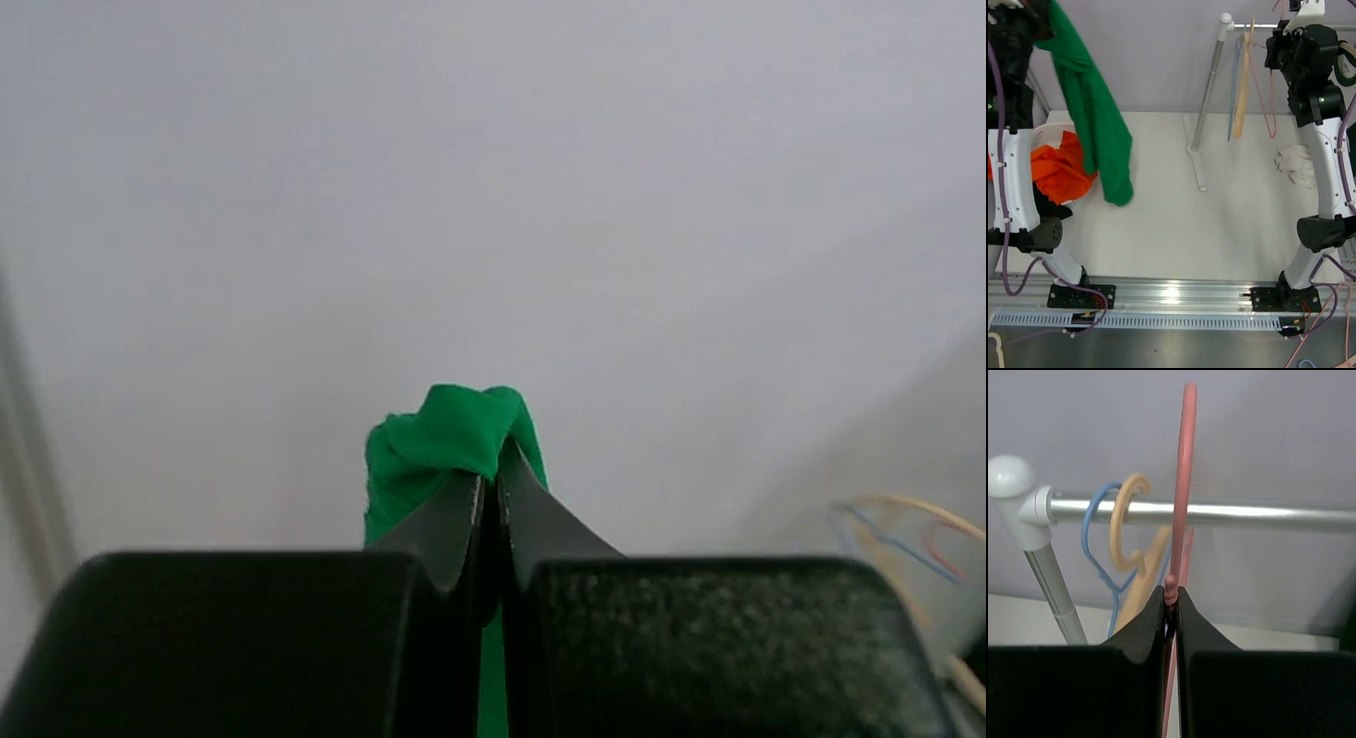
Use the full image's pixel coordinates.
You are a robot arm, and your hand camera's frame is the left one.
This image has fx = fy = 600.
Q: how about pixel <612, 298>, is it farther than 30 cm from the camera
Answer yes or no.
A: yes
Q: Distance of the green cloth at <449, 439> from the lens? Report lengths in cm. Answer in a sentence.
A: The estimated depth of the green cloth at <449, 439> from the camera is 12.4 cm.
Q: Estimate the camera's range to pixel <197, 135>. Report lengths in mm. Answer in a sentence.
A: Looking through the camera, pixel <197, 135> is about 415 mm away.
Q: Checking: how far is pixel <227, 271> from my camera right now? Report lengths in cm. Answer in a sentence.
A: Pixel <227, 271> is at a depth of 46.0 cm.
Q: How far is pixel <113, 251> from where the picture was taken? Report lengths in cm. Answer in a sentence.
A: Pixel <113, 251> is at a depth of 44.0 cm.
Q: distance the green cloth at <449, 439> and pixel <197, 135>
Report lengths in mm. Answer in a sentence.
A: From the green cloth at <449, 439> to pixel <197, 135> it is 396 mm.
